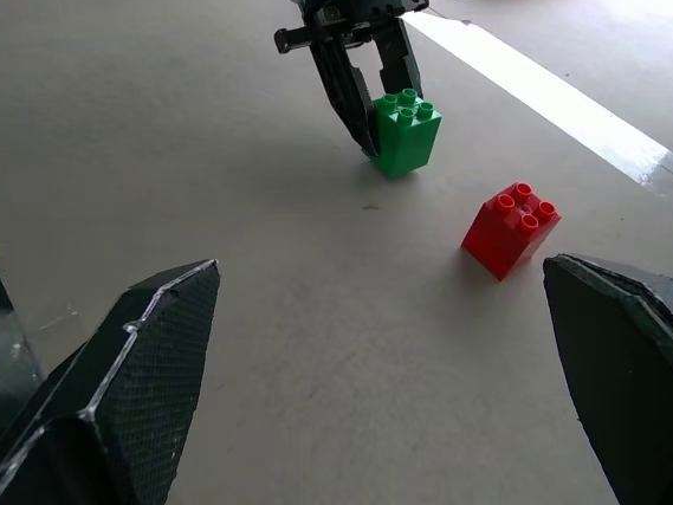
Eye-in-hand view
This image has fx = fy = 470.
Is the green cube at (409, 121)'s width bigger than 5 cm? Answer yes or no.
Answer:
No.
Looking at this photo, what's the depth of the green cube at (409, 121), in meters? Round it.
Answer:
0.26 m.
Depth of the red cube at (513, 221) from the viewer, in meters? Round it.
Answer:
0.23 m.
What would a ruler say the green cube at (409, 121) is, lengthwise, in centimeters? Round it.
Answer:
5 cm.
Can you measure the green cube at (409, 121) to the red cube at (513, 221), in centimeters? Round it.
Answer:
8 cm.
